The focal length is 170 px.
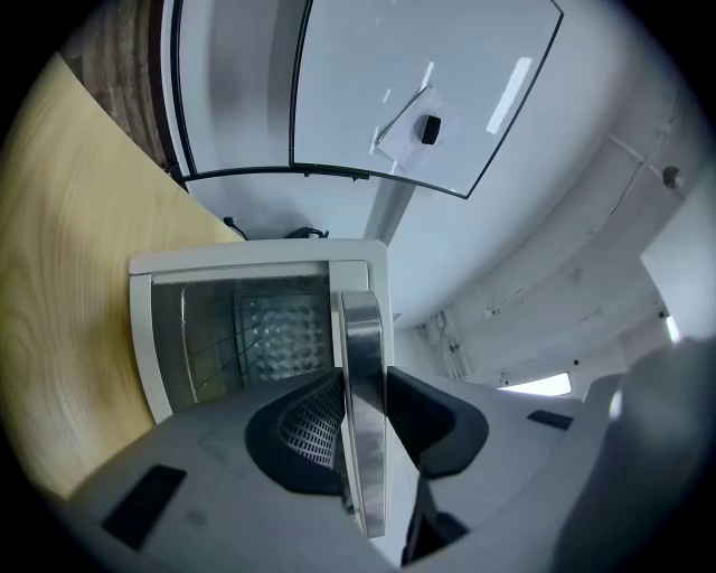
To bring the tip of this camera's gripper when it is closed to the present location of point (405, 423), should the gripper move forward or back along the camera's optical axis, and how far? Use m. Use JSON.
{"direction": "back", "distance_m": 0.036}

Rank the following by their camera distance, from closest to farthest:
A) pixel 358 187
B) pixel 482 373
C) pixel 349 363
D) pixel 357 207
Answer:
pixel 349 363 → pixel 358 187 → pixel 357 207 → pixel 482 373

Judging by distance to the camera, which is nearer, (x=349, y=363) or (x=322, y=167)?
(x=349, y=363)

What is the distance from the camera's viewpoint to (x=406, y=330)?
3.315 meters

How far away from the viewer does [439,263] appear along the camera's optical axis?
60.41 inches

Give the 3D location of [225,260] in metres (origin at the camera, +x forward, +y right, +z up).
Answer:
(0.122, -0.117, 0.022)

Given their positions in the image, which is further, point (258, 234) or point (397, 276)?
point (397, 276)

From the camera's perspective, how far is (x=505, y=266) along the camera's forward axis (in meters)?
1.671

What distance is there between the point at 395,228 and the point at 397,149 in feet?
1.937

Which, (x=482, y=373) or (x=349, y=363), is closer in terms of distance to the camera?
(x=349, y=363)

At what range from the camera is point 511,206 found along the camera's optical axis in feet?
3.309

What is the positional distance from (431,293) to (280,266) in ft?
7.189

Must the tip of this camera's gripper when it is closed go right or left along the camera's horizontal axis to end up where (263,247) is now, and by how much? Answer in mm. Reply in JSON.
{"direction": "left", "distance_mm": 86}

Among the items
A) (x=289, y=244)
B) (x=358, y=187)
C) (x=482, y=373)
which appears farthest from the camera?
(x=482, y=373)

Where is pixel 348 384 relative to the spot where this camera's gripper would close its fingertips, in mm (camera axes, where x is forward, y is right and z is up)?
(-23, -15, -2)

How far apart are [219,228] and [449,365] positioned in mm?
3183

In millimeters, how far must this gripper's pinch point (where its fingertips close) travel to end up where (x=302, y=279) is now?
85

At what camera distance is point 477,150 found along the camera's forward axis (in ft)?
1.776

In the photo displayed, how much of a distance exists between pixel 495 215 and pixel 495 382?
7.060 ft

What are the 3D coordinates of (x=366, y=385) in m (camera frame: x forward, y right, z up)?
(0.088, 0.003, -0.057)

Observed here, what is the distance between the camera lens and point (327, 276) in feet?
0.448

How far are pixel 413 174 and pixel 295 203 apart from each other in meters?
0.716

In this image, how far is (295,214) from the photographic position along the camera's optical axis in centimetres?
103.2

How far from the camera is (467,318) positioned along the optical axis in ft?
7.515

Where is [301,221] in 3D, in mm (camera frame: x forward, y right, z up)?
(1082, -411, 448)

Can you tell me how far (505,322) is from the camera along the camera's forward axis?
1.831 metres

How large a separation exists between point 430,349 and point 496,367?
1385mm
